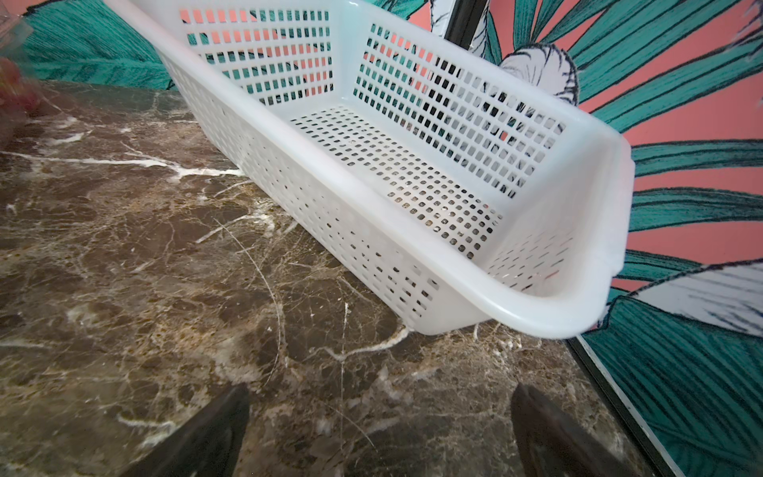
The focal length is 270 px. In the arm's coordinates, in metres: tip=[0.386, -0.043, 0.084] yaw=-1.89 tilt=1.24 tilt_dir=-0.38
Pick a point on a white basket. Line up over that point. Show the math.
White basket: pixel (459, 184)
Where the gripper would land: (353, 441)
Error right in the image ≈ 0.107 m
Error up in the image ≈ 0.240 m
Image right, in the arm's axes = (cos(yaw), sin(yaw)) = (cos(-1.89), sin(-1.89)) = (-0.314, -0.949)
Image up, in the arm's axes = (-sin(yaw), cos(yaw)) = (0.949, -0.314)
Move = error right × image right + error up × image up = 0.107 × (-0.314, -0.949) + 0.240 × (0.949, -0.314) = (0.194, -0.177) m
New position = tip + move = (0.386, -0.043) + (0.194, -0.177) = (0.580, -0.220) m
Distance to move = √(0.194² + (-0.177)²) = 0.263 m
Lined up already (within 0.02 m)? 0.263 ≥ 0.02, so no
